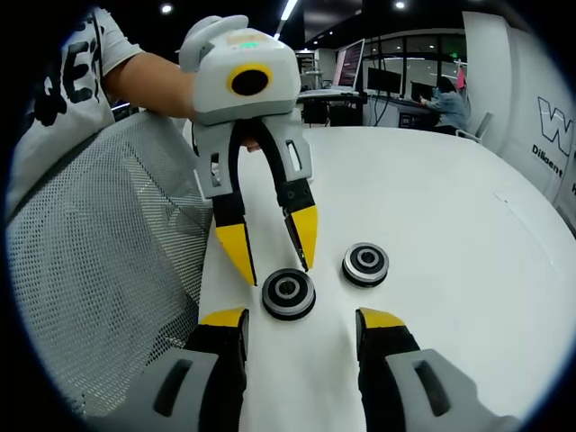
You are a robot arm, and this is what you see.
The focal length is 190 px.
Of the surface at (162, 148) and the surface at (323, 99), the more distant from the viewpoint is the surface at (323, 99).
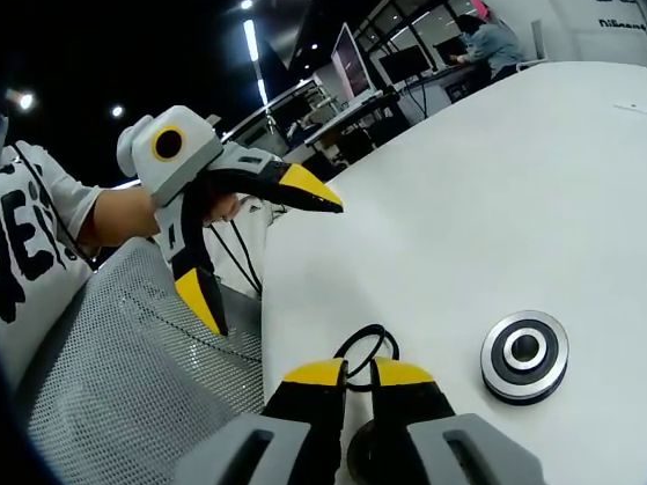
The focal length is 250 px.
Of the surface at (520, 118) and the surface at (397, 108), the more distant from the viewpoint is the surface at (397, 108).
